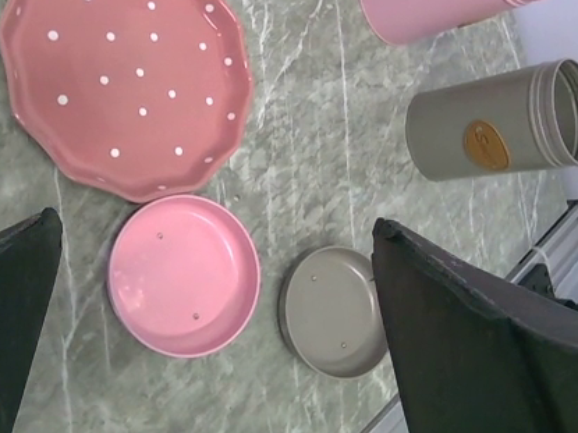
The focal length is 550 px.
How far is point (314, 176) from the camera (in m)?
0.509
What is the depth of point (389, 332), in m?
0.133
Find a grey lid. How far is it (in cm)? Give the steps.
Pixel: (329, 312)
Endpoints: (316, 251), (342, 377)
Size in pixels = sqrt((342 - 316)^2 + (377 - 251)^2) = 129 px
Physical size ≈ 11.0 cm
Depth = focal length * physical size / size in pixels = 550 * 11.0 / 129 = 46.9 cm
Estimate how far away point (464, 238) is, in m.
0.650
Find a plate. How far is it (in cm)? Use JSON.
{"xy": [121, 41], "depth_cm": 39.5}
